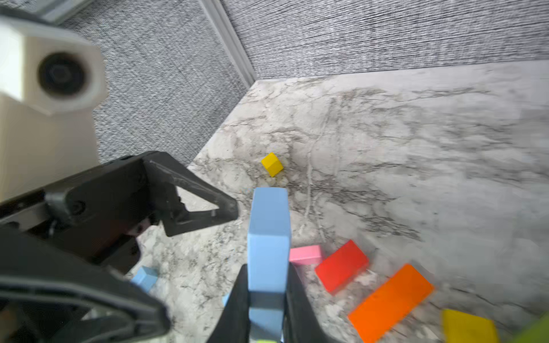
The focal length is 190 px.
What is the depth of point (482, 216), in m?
0.224
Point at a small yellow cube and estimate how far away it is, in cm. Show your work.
Location: (272, 163)
Edge pixels: (266, 156), (278, 173)
Size in the image = √((278 - 266)² + (173 - 156)²) = 21 px
True size ≈ 4.2 cm
Depth = focal length × true size / size in the image = 190 × 4.2 / 21 = 38.0 cm
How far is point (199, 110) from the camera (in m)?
0.659
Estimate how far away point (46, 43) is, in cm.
7.7
